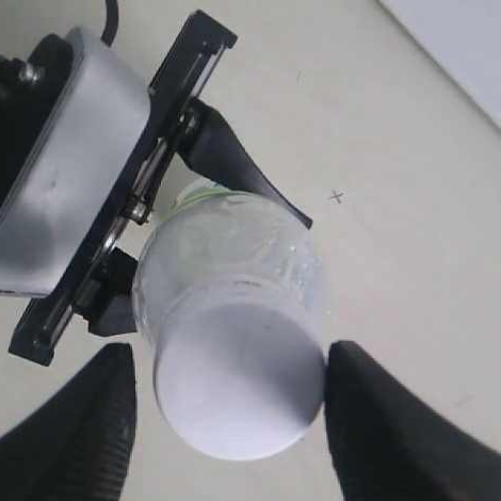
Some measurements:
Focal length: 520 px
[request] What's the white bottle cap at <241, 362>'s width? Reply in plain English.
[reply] The real-world width of the white bottle cap at <241, 362> is close to 3.8cm.
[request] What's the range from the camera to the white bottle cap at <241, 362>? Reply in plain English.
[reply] Seen from the camera, the white bottle cap at <241, 362> lies at a depth of 11.8cm.
